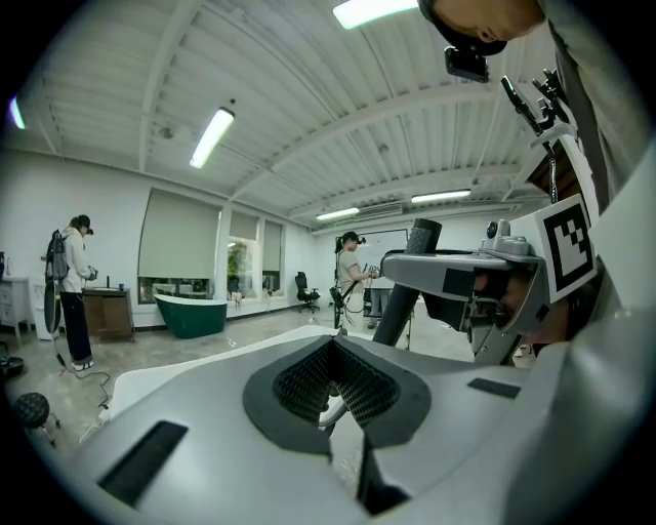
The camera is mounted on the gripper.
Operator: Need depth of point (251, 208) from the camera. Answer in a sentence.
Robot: Its depth is about 3.59 m.
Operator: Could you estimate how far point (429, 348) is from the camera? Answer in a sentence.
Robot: The camera is 1.82 m from point (429, 348).
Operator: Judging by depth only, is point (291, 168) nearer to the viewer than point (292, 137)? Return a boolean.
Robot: False
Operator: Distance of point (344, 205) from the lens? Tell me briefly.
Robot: 3.99 m or so.
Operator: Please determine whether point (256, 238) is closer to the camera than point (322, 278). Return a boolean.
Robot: True
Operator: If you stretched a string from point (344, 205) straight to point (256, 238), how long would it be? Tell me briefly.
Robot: approx 2.48 m
